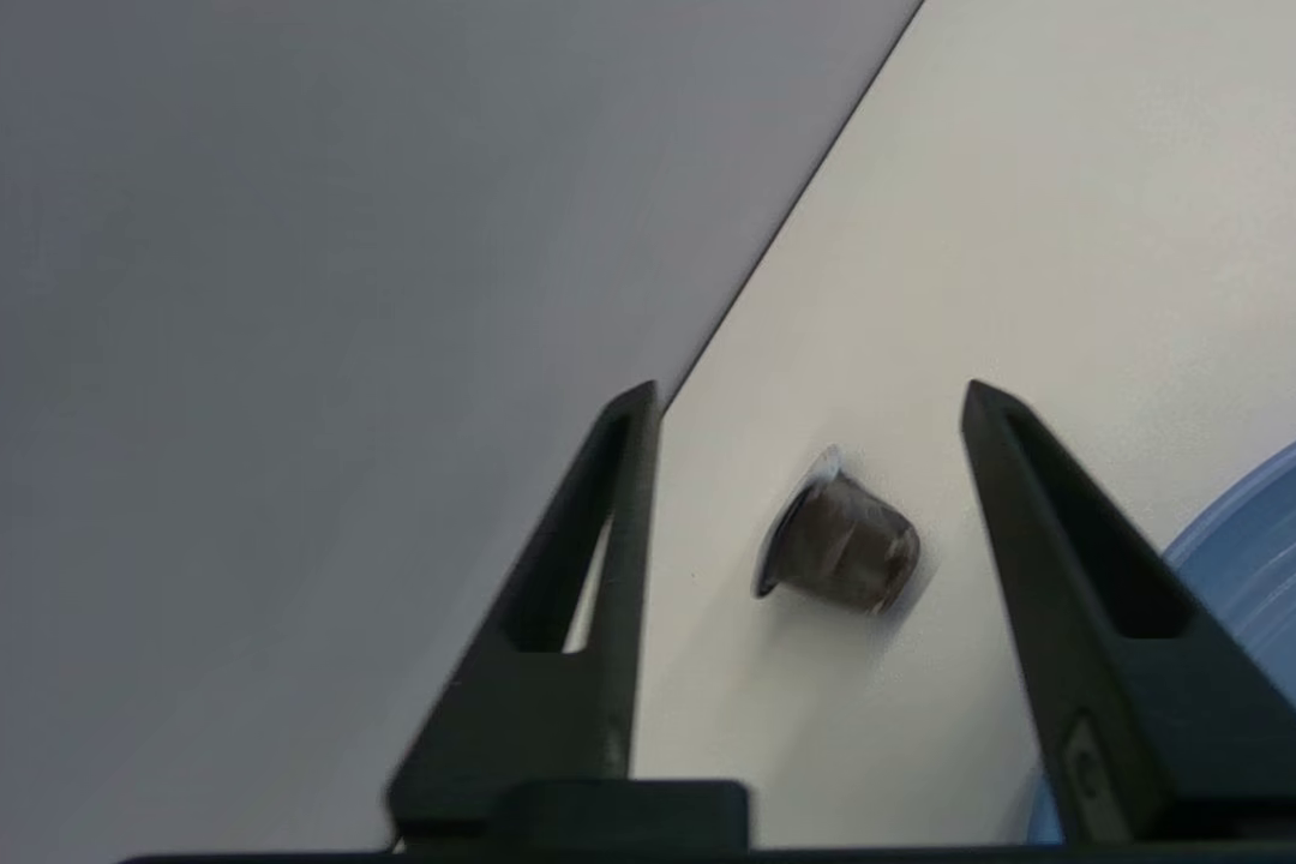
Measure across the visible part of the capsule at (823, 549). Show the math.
Actual span ~ 2.9 cm
Edge pixels: (781, 518), (895, 602)
Span in the image = sqrt((895 - 781)**2 + (602 - 518)**2) = 142 px
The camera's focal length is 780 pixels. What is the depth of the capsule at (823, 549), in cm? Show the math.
Depth = focal length * actual span / span in the image = 780 * 2.9 / 142 = 15.9 cm
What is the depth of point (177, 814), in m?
0.162
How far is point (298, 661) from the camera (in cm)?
16.7
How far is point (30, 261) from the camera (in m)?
0.119
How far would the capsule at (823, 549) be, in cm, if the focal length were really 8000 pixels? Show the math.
Depth = focal length * actual span / span in the image = 8000 * 2.9 / 142 = 163.4 cm
